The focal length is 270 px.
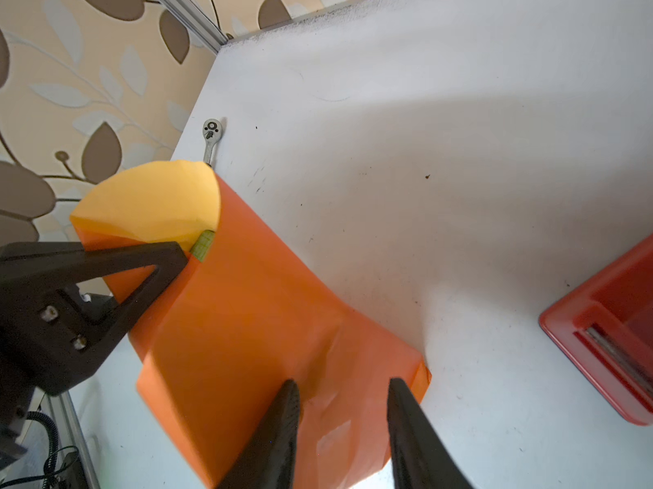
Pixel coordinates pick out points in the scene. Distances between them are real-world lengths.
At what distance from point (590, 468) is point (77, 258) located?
0.953 ft

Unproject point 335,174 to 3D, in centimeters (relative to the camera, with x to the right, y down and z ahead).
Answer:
(1.1, -7.4, 30.5)

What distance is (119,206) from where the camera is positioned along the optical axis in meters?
0.15

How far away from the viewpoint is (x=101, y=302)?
181 millimetres

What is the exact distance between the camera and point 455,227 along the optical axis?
213mm

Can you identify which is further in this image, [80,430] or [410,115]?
[80,430]

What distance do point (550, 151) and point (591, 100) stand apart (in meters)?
0.04

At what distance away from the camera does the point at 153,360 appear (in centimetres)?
7.4

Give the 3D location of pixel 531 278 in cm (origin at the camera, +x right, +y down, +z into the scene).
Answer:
(13.8, 2.1, 17.5)

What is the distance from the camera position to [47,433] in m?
0.46

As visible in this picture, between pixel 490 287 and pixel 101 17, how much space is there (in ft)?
2.44

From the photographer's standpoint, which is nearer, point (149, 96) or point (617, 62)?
point (617, 62)

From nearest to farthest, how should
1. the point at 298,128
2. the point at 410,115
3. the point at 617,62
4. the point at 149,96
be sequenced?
the point at 617,62, the point at 410,115, the point at 298,128, the point at 149,96

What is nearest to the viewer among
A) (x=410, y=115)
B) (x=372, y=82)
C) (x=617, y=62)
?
(x=617, y=62)

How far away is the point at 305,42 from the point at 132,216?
1.279 ft

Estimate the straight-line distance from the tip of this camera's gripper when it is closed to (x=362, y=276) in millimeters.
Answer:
159

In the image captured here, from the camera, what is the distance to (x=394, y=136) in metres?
0.27

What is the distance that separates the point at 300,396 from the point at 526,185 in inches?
8.01

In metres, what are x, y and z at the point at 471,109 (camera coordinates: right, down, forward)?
(0.129, -0.112, 0.232)

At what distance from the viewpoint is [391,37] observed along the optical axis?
1.031ft

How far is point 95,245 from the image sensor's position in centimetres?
16.0

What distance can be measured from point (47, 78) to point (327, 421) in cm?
68.8

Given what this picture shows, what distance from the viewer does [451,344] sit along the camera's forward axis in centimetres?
19.3

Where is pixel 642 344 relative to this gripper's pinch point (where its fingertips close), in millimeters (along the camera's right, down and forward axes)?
(116, -12, 3)

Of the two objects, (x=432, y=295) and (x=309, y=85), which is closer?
(x=432, y=295)

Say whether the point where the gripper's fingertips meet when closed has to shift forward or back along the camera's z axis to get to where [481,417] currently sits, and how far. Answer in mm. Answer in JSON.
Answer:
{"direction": "forward", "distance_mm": 78}

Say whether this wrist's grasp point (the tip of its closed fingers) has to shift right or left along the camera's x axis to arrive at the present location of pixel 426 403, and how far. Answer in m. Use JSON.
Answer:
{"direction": "right", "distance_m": 0.067}
